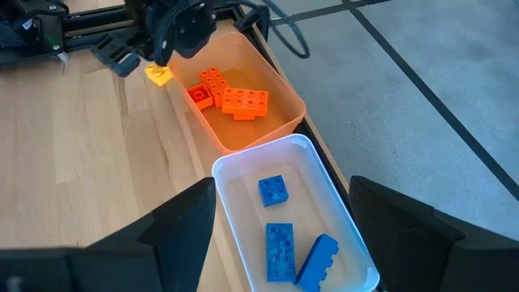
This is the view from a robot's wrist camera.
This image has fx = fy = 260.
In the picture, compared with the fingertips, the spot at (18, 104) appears higher.
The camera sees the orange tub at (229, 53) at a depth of 44 cm.
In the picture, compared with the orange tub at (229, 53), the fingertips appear lower.
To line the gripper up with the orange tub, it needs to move 6 cm left.
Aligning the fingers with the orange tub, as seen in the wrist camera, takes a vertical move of 4 cm up.
